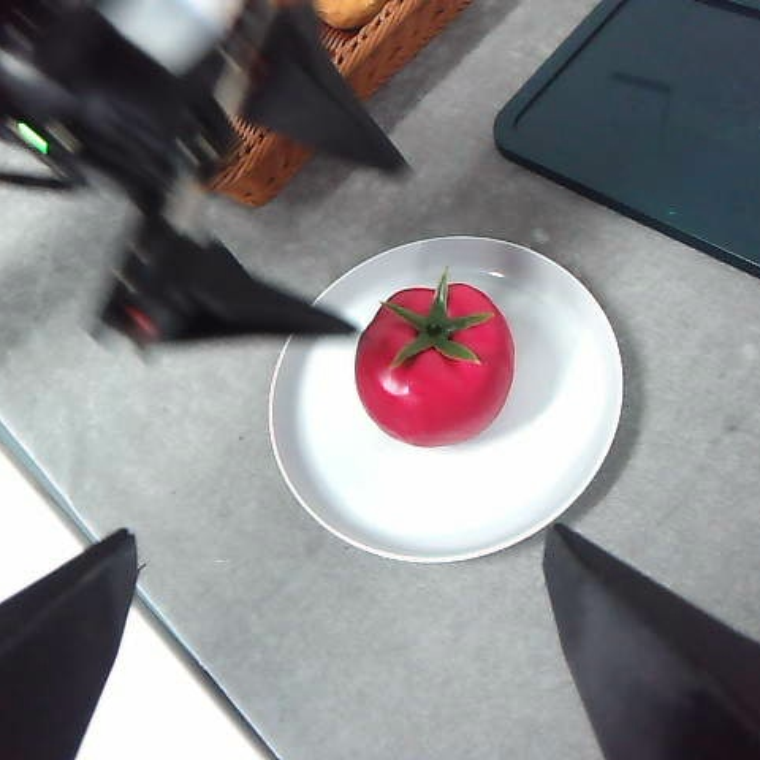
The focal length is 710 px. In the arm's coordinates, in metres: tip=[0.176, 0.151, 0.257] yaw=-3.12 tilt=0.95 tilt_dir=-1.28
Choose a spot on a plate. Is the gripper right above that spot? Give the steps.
Plate: at (518, 493)
Going straight down, the gripper lands at: (524, 703)
Gap right in the image ≈ 0.010 m
Gap up in the image ≈ 0.092 m
Image right, in the arm's axes = (cos(yaw), sin(yaw)) = (cos(-3.12), sin(-3.12)) = (-1.000, -0.022)
Image up, in the arm's axes = (-sin(yaw), cos(yaw)) = (0.022, -1.000)
Move = gap right × image right + gap up × image up = 0.010 × (-1.000, -0.022) + 0.092 × (0.022, -1.000) = (-0.008, -0.092) m
Target = tip + move = (0.176, 0.151) + (-0.008, -0.092) = (0.168, 0.059) m
Distance to move = √((-0.008)² + (-0.092)²) = 0.092 m
Lined up (within 0.02 m)? 0.092 ≥ 0.02, so no
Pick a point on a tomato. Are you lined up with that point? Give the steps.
Tomato: at (434, 363)
Going straight down, the gripper lands at: (524, 703)
Gap right in the image ≈ -0.014 m
Gap up in the image ≈ 0.134 m
Image right, in the arm's axes = (cos(yaw), sin(yaw)) = (cos(-3.12), sin(-3.12)) = (-1.000, -0.022)
Image up, in the arm's axes = (-sin(yaw), cos(yaw)) = (0.022, -1.000)
Move = gap right × image right + gap up × image up = -0.014 × (-1.000, -0.022) + 0.134 × (0.022, -1.000) = (0.017, -0.134) m
Target = tip + move = (0.176, 0.151) + (0.017, -0.134) = (0.193, 0.017) m
Distance to move = √(0.017² + (-0.134)²) = 0.135 m
Lined up (within 0.02 m)? 0.135 ≥ 0.02, so no
